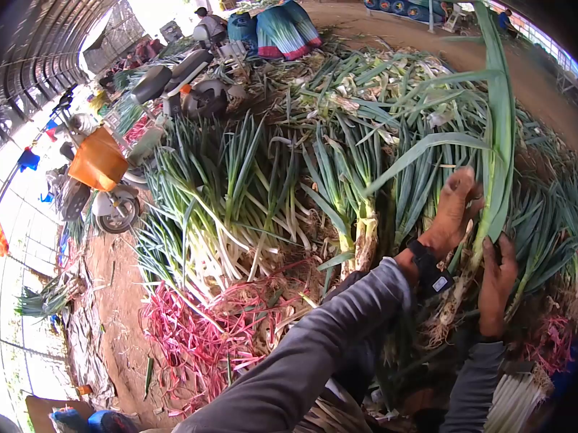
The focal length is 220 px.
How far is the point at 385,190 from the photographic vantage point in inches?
34.60

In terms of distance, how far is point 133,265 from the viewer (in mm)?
1167

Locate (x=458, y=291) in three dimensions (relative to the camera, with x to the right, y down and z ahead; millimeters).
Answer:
(334, 141, 321)

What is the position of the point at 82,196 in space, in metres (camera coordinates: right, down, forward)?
(-1.141, -0.128, 0.825)

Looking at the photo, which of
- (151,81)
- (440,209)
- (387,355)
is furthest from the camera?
(151,81)

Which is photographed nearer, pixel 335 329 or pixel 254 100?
pixel 335 329

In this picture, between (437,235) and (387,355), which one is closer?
(437,235)

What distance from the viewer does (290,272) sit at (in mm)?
877

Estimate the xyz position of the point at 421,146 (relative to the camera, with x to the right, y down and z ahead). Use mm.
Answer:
(233, -123, 327)

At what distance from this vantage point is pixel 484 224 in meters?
0.274

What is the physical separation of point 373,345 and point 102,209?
1.543 m

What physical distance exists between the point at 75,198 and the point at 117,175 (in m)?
0.325

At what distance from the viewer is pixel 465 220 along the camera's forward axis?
30.1cm

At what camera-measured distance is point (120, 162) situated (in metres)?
0.849

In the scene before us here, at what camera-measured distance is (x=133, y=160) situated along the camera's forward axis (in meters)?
1.102

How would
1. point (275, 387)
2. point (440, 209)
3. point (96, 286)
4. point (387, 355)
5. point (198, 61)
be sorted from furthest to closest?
point (96, 286), point (198, 61), point (387, 355), point (440, 209), point (275, 387)

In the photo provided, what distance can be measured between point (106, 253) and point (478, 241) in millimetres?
2046

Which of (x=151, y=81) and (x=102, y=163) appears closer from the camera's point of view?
(x=102, y=163)

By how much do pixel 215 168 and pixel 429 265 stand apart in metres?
0.868

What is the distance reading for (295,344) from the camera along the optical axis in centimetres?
26.0

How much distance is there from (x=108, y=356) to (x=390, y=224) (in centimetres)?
188.0

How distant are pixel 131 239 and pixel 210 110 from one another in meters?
1.049

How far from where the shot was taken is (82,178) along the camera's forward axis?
0.722 m
